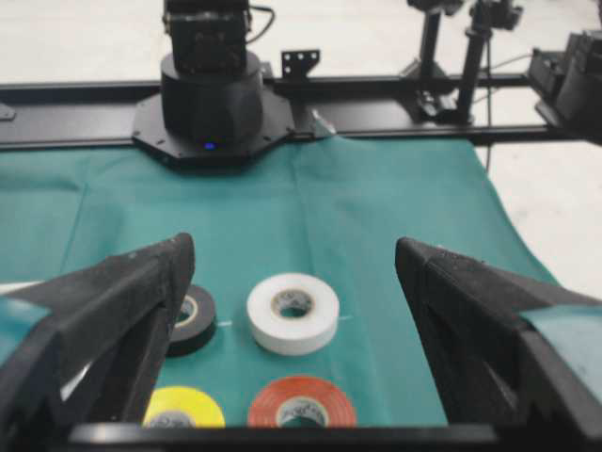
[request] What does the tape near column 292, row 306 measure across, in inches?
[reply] About 3.0in, judging by the image.
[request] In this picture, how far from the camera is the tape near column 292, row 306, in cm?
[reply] Looks like 52.9cm.
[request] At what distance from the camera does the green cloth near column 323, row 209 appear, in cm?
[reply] Roughly 65.5cm.
